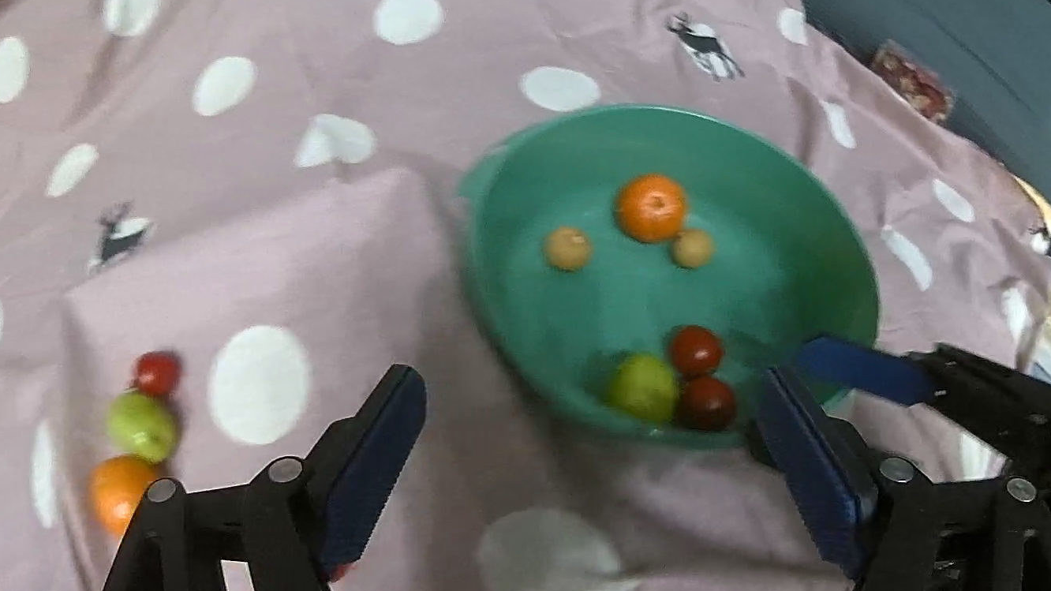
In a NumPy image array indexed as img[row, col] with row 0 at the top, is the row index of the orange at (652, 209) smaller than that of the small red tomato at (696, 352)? yes
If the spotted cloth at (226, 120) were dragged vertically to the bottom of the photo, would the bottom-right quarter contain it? no
